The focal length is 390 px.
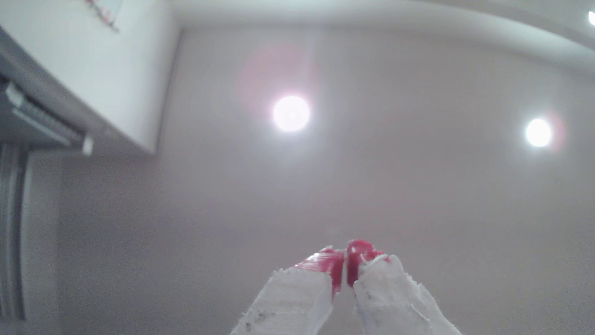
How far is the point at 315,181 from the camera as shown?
0.913 metres

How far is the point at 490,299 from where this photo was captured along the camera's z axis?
2.803 feet

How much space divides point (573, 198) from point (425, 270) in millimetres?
544

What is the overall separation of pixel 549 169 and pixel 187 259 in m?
1.023

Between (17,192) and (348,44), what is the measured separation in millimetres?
1072

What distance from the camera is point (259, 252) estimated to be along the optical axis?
0.886 m

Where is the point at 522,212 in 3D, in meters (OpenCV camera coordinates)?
(0.569, 0.102, 0.892)

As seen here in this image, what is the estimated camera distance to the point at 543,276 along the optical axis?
0.859 meters

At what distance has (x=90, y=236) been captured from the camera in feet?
2.927

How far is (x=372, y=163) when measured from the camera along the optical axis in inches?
36.16

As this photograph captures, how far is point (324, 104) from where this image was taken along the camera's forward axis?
3.096 feet

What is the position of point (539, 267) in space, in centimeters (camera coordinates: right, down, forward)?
(63.8, 26.1, 86.3)

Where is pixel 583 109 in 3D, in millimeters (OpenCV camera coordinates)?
(914, -221, 941)

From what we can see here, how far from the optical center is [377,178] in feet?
2.992

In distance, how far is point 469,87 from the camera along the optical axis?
0.950 meters

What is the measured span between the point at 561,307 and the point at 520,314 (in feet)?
0.586

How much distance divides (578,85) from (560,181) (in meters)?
0.377

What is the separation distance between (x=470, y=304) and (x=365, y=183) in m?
0.423
